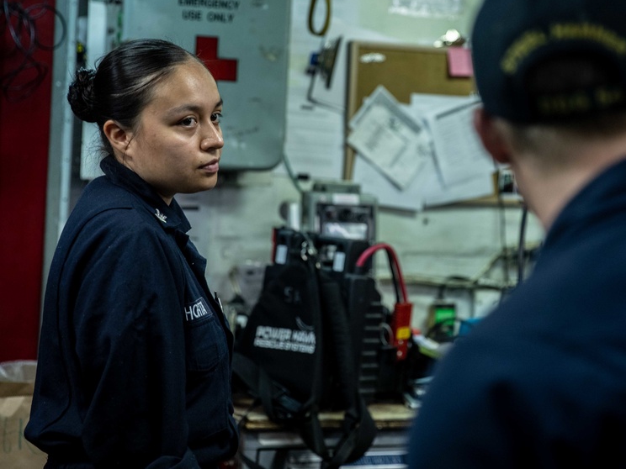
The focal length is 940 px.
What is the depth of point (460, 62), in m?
3.820
